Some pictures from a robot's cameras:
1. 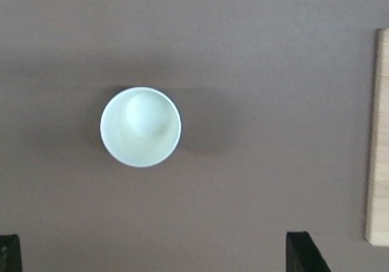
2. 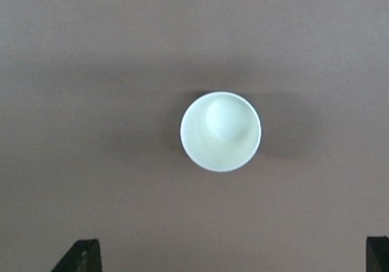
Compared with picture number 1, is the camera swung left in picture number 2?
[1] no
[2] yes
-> [2] yes
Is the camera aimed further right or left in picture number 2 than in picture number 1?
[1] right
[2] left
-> [2] left
